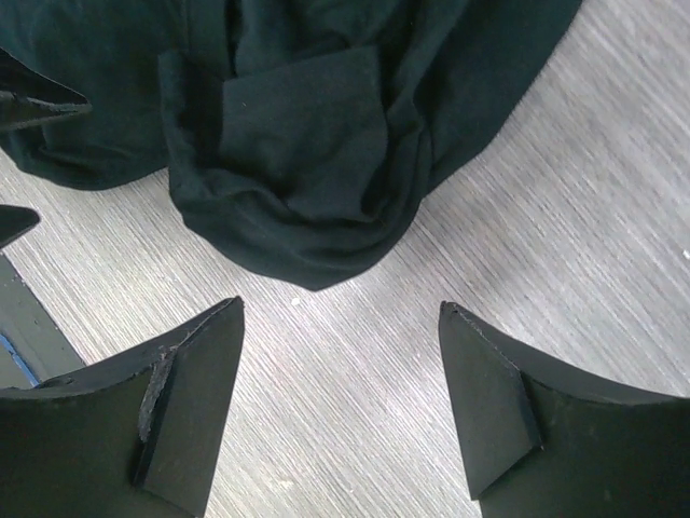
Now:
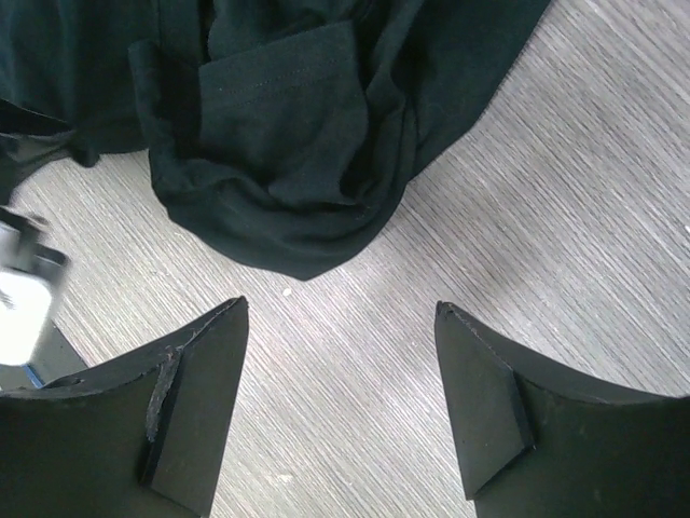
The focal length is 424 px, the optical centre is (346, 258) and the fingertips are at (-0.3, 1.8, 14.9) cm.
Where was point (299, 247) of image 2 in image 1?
[314, 260]
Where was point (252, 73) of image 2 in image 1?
[277, 91]
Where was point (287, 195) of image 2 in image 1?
[306, 210]
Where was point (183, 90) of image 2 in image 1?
[207, 105]
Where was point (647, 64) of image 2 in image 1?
[651, 98]
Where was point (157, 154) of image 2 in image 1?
[178, 163]
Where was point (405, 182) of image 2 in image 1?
[419, 201]
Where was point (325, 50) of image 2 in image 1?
[349, 73]
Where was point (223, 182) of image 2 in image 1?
[242, 194]
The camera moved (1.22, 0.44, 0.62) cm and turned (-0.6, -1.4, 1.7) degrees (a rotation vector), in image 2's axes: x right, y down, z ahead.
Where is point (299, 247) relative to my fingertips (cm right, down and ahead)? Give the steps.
Same point in image 1: (314, 260)
Lens distortion: small
Corrected for the turn = (314, 260) rotated by (0.6, 1.4, -1.7) degrees = (324, 256)
Parallax in x = 324 - 299 = 25 px
Pixels from centre = 324 - 346 = -22 px
Depth = (focal length · move right - pixels from centre · move ahead) / parallax = (424 · 1.22 - (-22) · 0.62) / 25 = (517.28 - (-13.64)) / 25 = 530.92 / 25 = 21.2 cm
Right of the camera = (x - centre x) · depth / focal length = (299 - 346) · 21.2 / 424 = -2.4 cm
Down from the camera = (y - centre y) · depth / focal length = (247 - 258) · 21.2 / 424 = -0.5 cm
From the fingertips = (right, down, depth) - fingertips = (-2.4, -0.5, 21.2) - (-0.3, 1.8, 14.9) = (-2.1, -2.3, 6.3) cm
Between the fingers? no
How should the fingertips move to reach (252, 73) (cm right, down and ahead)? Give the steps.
Same point in image 1: (277, 91)
Lens distortion: small
Corrected for the turn = (277, 91) rotated by (0.6, 1.4, -1.7) degrees = (282, 88)
Parallax in x = 282 - 252 = 30 px
Pixels from centre = 282 - 346 = -64 px
Depth = (focal length · move right - pixels from centre · move ahead) / parallax = (424 · 1.22 - (-64) · 0.62) / 30 = (517.28 - (-39.68)) / 30 = 556.96 / 30 = 18.6 cm
Right of the camera = (x - centre x) · depth / focal length = (252 - 346) · 18.6 / 424 = -4.1 cm
Down from the camera = (y - centre y) · depth / focal length = (73 - 258) · 18.6 / 424 = -8.1 cm
From the fingertips = (right, down, depth) - fingertips = (-4.1, -8.1, 18.6) - (-0.3, 1.8, 14.9) = (-3.8, -9.9, 3.7) cm
Between the fingers? no
